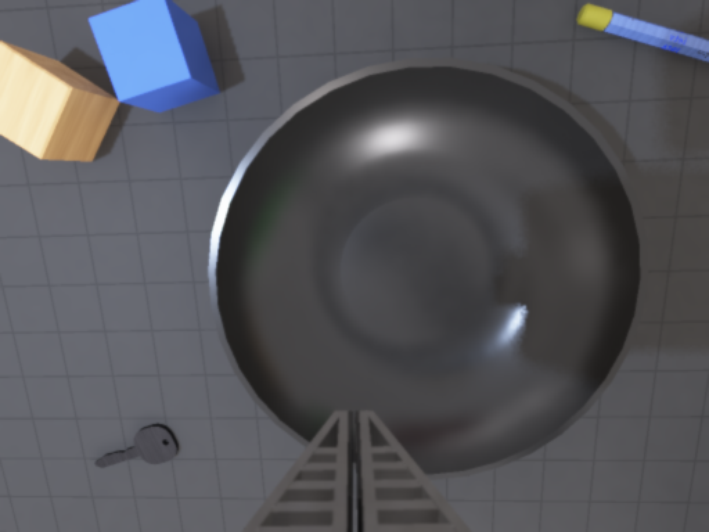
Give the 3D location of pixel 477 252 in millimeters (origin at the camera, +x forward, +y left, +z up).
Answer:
(201, -60, 6)

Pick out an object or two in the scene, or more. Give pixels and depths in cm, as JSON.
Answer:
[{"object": "block", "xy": [50, 107], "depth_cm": 16.8}, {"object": "cube", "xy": [154, 54], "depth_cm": 16.3}, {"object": "key", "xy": [146, 448], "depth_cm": 23.7}, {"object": "bowl", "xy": [429, 262], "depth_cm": 20.4}]

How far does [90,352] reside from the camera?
0.23 m

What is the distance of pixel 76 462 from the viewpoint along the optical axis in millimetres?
245

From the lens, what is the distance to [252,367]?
187 mm

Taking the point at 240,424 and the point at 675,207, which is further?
the point at 240,424

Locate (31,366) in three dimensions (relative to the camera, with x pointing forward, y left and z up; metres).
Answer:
(0.233, 0.183, -0.057)

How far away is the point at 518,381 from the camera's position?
0.20m

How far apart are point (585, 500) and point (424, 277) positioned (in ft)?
0.53

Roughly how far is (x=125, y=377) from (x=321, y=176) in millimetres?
160

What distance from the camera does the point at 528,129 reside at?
16.7 cm

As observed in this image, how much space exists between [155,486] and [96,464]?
3.7cm

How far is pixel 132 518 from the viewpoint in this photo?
0.827 feet

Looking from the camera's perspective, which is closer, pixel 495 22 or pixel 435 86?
pixel 435 86

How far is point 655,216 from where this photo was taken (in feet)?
0.65

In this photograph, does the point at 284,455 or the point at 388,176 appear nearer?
the point at 388,176

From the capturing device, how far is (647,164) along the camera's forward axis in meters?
0.19

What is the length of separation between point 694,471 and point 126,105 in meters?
0.35
